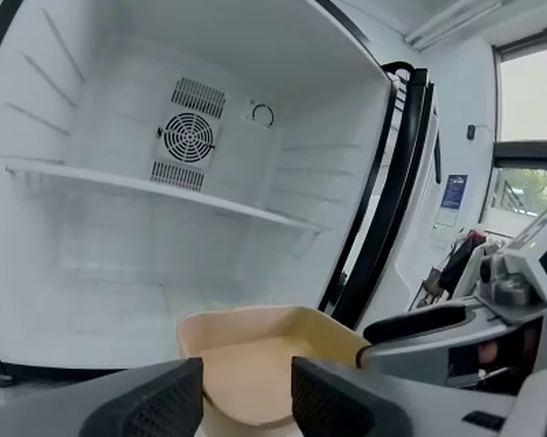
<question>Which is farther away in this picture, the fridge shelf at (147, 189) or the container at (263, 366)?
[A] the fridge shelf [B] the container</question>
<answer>A</answer>
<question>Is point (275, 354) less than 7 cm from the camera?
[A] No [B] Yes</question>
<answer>A</answer>
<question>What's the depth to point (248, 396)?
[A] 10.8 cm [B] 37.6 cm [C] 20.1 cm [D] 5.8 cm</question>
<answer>A</answer>
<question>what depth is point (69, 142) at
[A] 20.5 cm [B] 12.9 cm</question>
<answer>A</answer>
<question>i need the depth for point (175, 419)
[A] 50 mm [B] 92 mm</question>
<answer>A</answer>
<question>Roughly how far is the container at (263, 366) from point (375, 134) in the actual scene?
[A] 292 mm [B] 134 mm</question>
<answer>A</answer>
